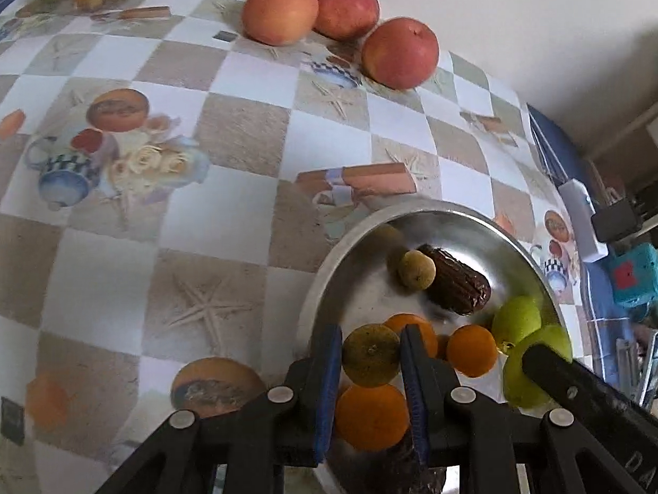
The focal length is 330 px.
Q: If both were identical tools, which would look larger to this wrist camera, the small tan fruit at column 416, row 269 or the greenish-yellow citrus?
1. the small tan fruit
2. the greenish-yellow citrus
A: 2.
Q: After mirroring the image left-to-right, which would appear higher, the small tan fruit at column 416, row 269 or the greenish-yellow citrus?
1. the greenish-yellow citrus
2. the small tan fruit
A: 2.
Q: With scissors working up from the picture's bottom, which of the small tan fruit at column 416, row 269 or the greenish-yellow citrus do they reach first?
1. the small tan fruit
2. the greenish-yellow citrus
A: 2.
